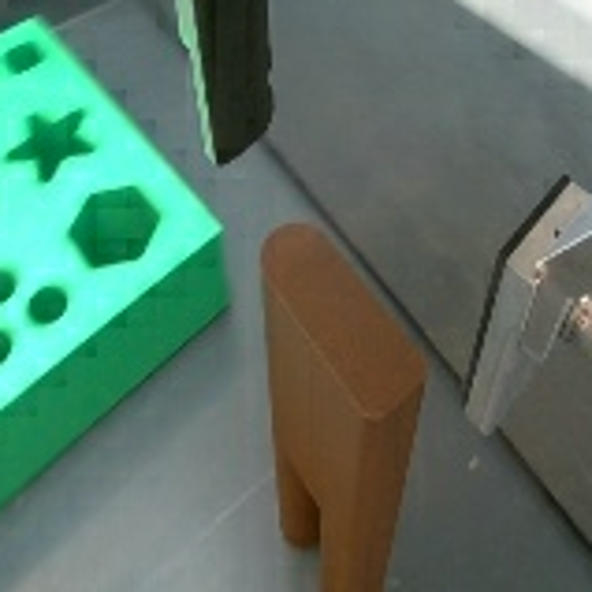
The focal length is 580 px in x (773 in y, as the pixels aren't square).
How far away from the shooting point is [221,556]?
0.959 ft

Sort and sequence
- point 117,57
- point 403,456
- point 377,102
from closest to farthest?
point 403,456 < point 377,102 < point 117,57

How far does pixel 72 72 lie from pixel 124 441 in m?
0.20

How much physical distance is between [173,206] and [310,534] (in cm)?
16.3

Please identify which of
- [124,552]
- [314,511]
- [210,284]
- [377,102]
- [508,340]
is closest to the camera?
[508,340]

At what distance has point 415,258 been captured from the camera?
14.04 inches

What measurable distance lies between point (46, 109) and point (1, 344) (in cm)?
13.8

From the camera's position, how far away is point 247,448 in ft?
1.06

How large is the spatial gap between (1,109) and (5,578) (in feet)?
0.75

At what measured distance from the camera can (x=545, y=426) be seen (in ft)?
0.98

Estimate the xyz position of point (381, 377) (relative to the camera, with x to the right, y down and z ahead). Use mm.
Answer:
(24, 18, 163)

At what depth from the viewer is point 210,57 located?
14.2cm

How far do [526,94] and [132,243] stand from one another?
0.25 m

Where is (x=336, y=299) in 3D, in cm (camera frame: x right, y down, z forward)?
(1.3, 0.1, 17.8)

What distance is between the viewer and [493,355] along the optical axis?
12.1 cm

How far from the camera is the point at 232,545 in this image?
0.968ft

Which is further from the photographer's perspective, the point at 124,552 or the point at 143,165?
the point at 143,165

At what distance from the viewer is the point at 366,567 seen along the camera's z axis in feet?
0.74

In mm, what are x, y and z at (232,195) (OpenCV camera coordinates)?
(-45, -53, 424)

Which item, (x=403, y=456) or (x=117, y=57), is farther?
(x=117, y=57)

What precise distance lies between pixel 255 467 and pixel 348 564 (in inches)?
4.14

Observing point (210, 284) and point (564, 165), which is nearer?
point (564, 165)

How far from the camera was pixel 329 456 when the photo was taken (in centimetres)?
19.2
